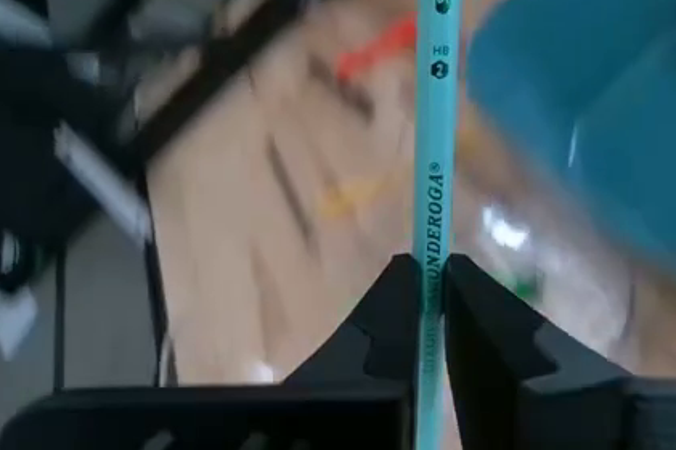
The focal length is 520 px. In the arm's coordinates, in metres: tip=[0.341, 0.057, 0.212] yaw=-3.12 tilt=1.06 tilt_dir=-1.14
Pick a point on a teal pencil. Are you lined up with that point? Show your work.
Teal pencil: at (435, 140)
Going straight down, the gripper lands at: (658, 423)
Error right in the image ≈ 0.014 m (measured parallel to the ground, though from here the point appears left of the landing spot)
Error up in the image ≈ 0.016 m
Image right, in the arm's axes = (cos(yaw), sin(yaw)) = (cos(-3.12), sin(-3.12)) = (-1.000, -0.022)
Image up, in the arm's axes = (-sin(yaw), cos(yaw)) = (0.022, -1.000)
Move = error right × image right + error up × image up = 0.014 × (-1.000, -0.022) + 0.016 × (0.022, -1.000) = (-0.014, -0.016) m
New position = tip + move = (0.341, 0.057) + (-0.014, -0.016) = (0.327, 0.041) m
Length of the move = √((-0.014)² + (-0.016)²) = 0.021 m
Lined up (within 0.02 m)? 0.021 ≥ 0.02, so no
